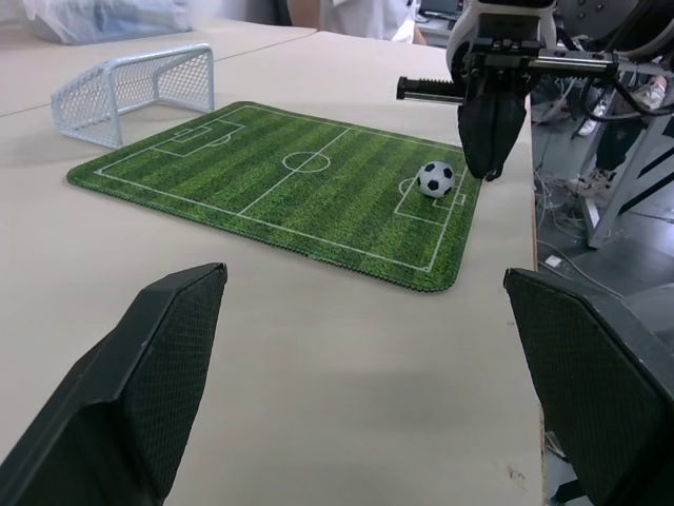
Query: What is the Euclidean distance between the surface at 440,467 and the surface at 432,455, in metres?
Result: 0.004
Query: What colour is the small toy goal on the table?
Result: The toy goal is white.
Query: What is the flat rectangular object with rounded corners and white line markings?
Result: A miniature soccer field mat
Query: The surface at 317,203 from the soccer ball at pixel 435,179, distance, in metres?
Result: 0.070
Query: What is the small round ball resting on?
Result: The ball is resting on a mat that looks like a soccer field.
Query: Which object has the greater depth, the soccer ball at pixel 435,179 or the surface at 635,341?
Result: soccer ball at pixel 435,179
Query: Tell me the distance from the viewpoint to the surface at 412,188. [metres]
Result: 0.266
